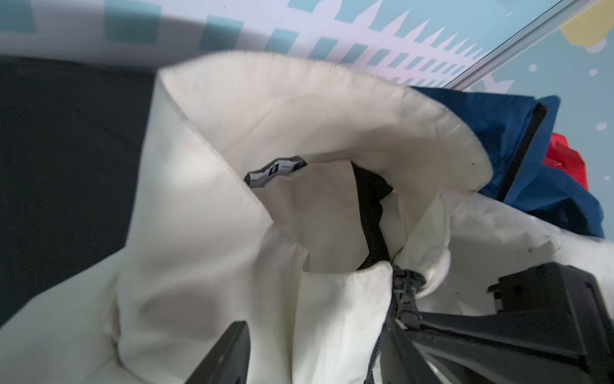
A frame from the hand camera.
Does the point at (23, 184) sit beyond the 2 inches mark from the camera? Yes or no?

yes

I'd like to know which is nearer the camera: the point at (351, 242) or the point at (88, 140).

the point at (88, 140)

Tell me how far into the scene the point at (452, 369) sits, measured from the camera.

6.0 inches

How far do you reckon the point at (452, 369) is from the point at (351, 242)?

3.7 inches

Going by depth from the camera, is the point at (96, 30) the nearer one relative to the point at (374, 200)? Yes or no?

yes

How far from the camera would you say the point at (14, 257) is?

4.8 inches

